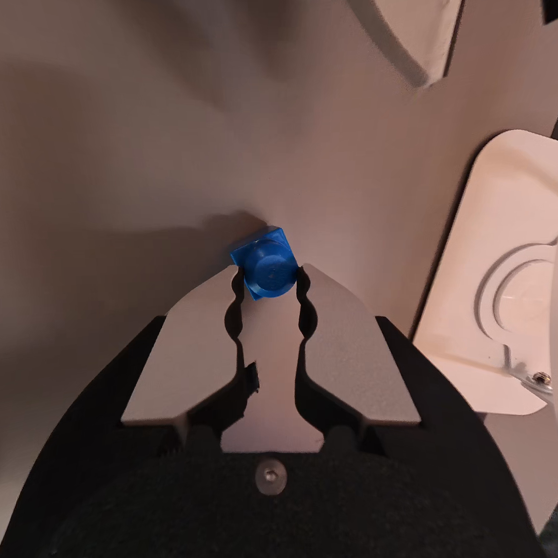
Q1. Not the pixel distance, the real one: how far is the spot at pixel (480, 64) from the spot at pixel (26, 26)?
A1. 27 cm

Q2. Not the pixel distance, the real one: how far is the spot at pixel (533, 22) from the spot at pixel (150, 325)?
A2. 29 cm

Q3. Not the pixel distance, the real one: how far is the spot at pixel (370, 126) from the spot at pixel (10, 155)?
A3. 22 cm

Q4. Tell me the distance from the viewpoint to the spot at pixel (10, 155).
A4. 15 cm

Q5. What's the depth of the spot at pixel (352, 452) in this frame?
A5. 6 cm

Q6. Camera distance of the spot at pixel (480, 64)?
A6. 19 cm

